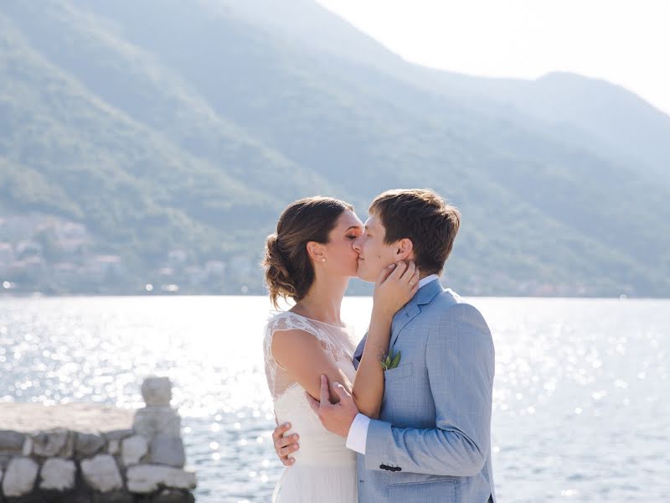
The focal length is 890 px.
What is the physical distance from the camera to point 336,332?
3.58 m

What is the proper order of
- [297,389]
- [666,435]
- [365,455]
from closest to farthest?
[365,455]
[297,389]
[666,435]

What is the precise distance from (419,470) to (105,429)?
8481mm

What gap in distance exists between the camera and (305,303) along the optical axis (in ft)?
12.0

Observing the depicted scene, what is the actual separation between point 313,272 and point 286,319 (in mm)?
341

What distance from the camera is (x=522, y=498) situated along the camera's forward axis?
17.0 metres

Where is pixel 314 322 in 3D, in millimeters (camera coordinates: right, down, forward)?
(-81, 278, 3498)

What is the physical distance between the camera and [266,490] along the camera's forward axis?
15486 mm

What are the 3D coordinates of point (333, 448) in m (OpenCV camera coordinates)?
(0.00, 0.76, 3.43)

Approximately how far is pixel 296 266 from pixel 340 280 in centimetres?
19

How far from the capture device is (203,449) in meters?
19.5

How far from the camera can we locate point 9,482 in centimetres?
998

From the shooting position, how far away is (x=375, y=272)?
3.01 metres

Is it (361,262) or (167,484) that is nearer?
(361,262)

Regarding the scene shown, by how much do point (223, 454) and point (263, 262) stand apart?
16.0 metres

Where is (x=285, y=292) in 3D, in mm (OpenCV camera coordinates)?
(-208, 173, 3714)

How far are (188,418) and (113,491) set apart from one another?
48.5 feet

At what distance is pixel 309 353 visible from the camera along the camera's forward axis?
10.6 feet

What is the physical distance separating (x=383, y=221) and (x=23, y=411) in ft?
31.9

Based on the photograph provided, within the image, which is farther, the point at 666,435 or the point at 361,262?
the point at 666,435

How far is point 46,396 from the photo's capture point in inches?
1213

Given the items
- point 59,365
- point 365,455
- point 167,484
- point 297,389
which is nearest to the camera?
point 365,455
